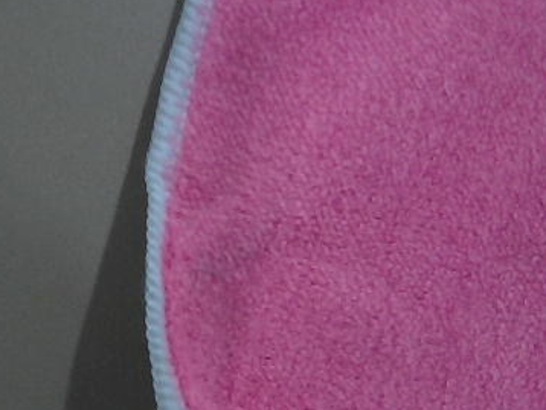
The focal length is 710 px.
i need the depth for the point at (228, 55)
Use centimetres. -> approx. 16.6 centimetres
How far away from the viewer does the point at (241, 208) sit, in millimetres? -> approx. 162 millimetres
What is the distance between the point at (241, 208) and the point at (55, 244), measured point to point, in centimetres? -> approx. 4.3 centimetres
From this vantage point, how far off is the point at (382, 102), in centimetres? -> approx. 17.7 centimetres
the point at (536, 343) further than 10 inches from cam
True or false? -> false
